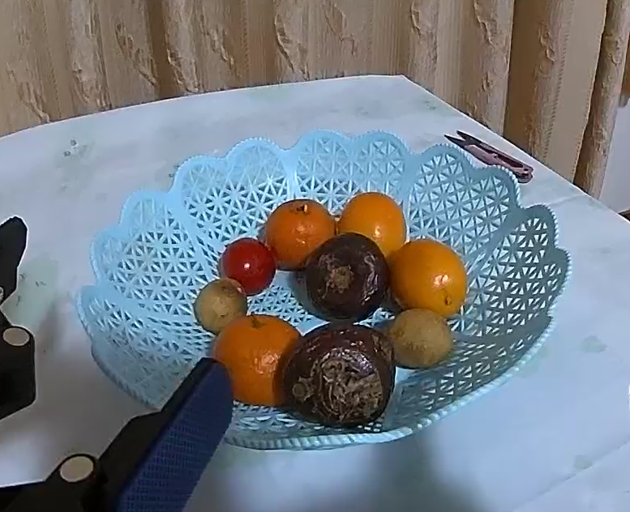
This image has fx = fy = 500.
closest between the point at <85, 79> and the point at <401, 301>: The point at <401, 301>.
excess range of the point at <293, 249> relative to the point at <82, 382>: 38 mm.
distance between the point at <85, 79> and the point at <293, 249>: 494 mm.
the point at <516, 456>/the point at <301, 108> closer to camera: The point at <516, 456>.
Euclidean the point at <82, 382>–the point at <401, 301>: 164 mm.
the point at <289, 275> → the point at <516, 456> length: 152 mm.
